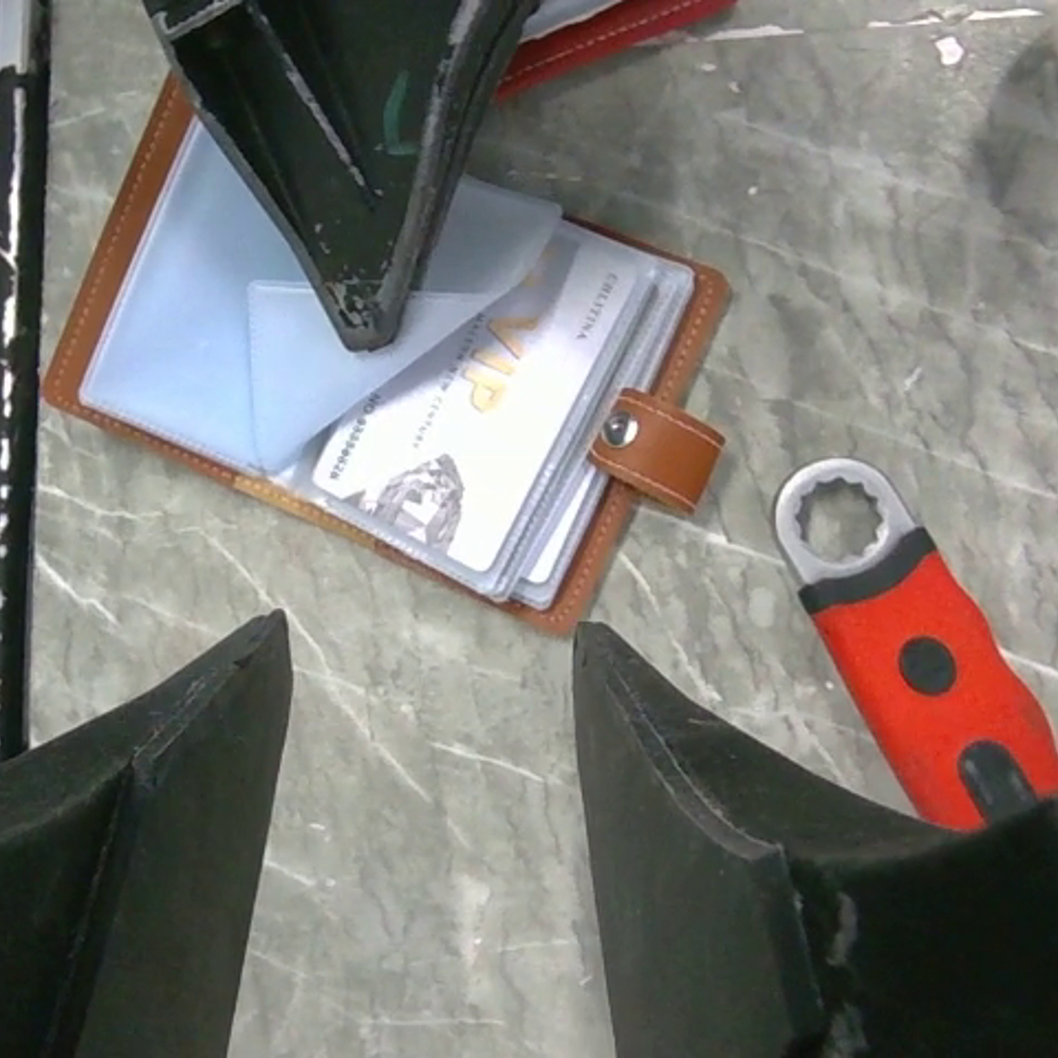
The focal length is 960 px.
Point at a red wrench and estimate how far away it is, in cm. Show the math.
Location: (955, 717)
Endpoints: (845, 683), (977, 607)
Size in pixels = √((977 - 845)² + (683 - 607)²) = 152 px
Actual size ≈ 3.5 cm
Depth = focal length × actual size / size in pixels = 960 × 3.5 / 152 = 22.1 cm
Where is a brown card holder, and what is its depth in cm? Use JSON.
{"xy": [655, 450], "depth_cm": 23.5}
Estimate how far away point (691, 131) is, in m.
0.255
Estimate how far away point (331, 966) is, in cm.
25.8
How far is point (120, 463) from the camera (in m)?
0.276
